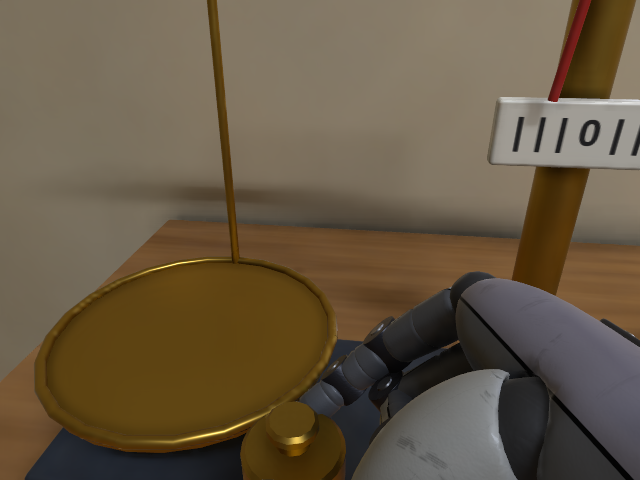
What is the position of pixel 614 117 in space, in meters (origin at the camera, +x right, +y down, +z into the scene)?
(0.126, -0.052, 0.197)

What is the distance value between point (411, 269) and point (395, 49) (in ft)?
0.729

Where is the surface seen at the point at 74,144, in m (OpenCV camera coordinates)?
(-0.299, -0.116, 0.560)

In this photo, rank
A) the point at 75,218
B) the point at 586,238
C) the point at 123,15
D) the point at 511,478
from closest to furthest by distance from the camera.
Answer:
the point at 511,478 → the point at 123,15 → the point at 586,238 → the point at 75,218

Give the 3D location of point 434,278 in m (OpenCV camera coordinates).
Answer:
(0.111, 0.037, 0.448)

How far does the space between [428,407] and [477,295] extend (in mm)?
35

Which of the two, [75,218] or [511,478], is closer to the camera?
[511,478]

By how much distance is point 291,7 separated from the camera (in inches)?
18.11

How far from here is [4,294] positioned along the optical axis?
2.253 ft

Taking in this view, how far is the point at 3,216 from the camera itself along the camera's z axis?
0.623m

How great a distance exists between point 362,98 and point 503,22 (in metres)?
0.151

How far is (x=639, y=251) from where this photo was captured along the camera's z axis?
1.626 ft

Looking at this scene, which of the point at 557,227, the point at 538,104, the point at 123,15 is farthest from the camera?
the point at 123,15

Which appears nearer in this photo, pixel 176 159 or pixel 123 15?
pixel 123 15

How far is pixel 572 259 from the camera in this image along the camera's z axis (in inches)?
18.92

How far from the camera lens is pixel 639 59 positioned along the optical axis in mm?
439

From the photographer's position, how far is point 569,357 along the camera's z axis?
0.241ft

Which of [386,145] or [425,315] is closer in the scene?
[425,315]

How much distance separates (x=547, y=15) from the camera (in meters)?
0.433

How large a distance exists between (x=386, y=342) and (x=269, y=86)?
41.5 cm

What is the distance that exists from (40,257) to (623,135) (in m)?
0.691

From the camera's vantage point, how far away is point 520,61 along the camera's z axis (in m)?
0.454

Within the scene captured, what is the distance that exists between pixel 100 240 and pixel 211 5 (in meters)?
0.444
